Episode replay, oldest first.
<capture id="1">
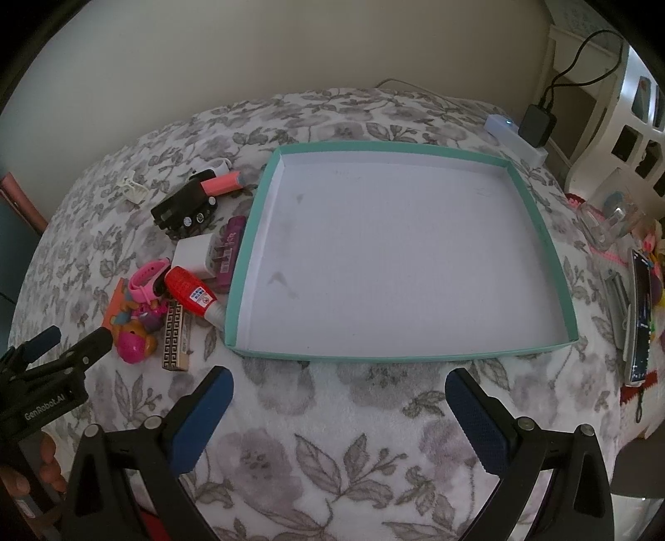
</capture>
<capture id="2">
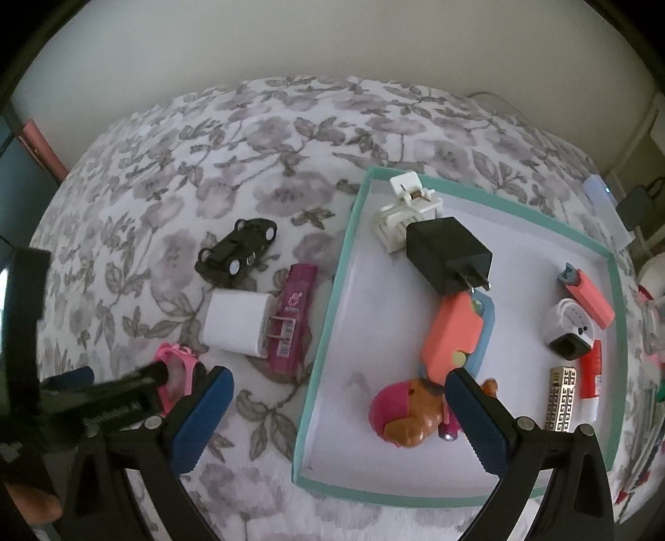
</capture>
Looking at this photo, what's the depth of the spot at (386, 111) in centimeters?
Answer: 27.0cm.
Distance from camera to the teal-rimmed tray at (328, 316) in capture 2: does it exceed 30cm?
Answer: No.
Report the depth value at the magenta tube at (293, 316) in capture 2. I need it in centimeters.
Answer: 17.3cm.
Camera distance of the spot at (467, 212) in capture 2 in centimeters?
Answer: 20.2cm.
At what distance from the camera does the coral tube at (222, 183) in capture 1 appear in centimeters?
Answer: 24.8cm.
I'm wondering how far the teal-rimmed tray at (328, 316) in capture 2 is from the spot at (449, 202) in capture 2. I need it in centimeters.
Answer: 14.7cm.
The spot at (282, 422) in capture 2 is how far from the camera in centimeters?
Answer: 15.7cm.
